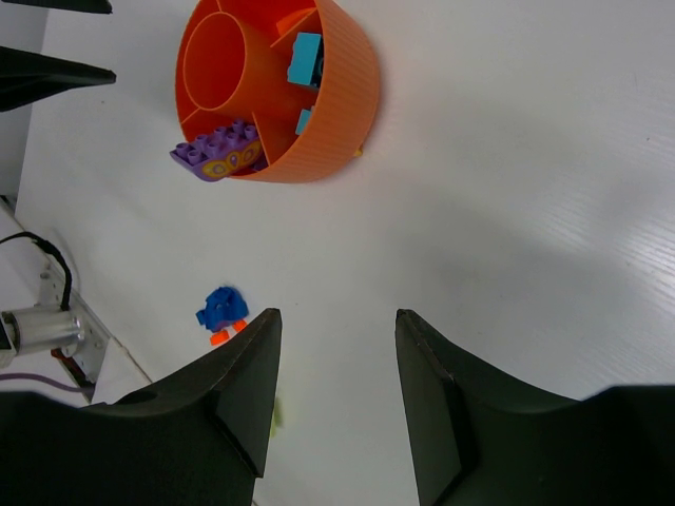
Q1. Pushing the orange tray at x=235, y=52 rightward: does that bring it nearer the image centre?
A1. yes

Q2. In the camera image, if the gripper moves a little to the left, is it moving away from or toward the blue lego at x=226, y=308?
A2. toward

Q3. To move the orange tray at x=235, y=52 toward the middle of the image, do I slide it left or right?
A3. right

